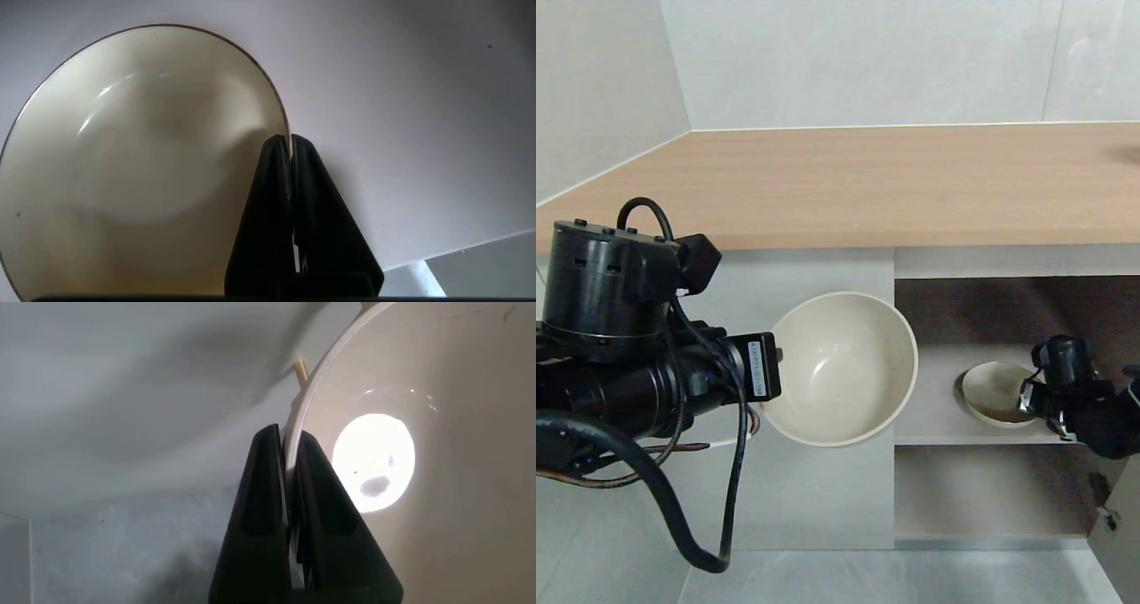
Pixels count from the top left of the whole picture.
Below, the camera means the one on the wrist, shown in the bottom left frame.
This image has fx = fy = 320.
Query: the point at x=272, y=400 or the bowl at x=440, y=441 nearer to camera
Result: The bowl at x=440, y=441
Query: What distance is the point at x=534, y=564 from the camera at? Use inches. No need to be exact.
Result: 6 in
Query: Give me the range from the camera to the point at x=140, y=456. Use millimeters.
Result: 369 mm
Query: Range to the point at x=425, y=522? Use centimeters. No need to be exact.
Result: 17 cm
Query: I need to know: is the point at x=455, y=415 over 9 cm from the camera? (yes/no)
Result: Yes
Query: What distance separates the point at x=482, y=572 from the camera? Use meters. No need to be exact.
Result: 0.15 m
